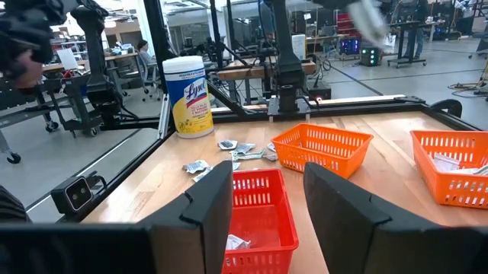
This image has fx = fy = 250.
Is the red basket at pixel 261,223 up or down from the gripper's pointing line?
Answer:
down
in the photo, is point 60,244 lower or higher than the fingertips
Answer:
lower
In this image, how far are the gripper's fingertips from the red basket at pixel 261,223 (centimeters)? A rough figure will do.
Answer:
28
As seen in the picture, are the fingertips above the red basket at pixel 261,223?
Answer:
yes
